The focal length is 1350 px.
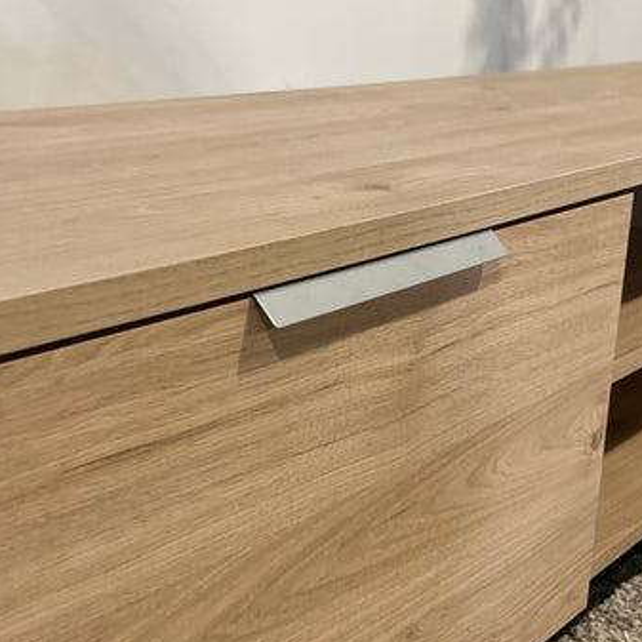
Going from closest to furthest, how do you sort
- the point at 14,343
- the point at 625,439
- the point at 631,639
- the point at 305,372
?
the point at 14,343 → the point at 305,372 → the point at 631,639 → the point at 625,439

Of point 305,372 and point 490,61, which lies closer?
point 305,372

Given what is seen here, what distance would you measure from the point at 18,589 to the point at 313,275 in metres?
0.25

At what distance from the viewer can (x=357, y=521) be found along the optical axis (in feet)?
2.81

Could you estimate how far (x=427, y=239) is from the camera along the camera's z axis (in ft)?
2.81

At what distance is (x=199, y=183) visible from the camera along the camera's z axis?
0.92 meters

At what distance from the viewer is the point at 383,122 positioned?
4.28 feet

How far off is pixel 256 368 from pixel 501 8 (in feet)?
6.21

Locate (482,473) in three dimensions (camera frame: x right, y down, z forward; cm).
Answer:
(12, 11, 99)

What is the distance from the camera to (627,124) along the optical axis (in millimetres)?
1353

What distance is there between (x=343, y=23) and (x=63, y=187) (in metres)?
1.26

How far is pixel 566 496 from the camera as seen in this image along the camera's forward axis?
1.13 meters

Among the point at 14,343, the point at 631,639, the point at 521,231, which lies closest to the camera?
the point at 14,343

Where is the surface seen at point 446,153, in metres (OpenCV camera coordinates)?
(0.10, -0.14, 1.09)

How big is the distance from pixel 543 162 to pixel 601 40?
6.35 feet

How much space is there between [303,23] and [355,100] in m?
0.50

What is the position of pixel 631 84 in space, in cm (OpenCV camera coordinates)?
(42, -32, 183)

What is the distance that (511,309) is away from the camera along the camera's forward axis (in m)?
0.98

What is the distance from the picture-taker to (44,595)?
0.64 m

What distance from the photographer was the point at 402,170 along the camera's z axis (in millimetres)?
1000

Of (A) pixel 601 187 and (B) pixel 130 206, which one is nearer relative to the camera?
(B) pixel 130 206

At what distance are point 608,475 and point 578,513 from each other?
0.26 metres
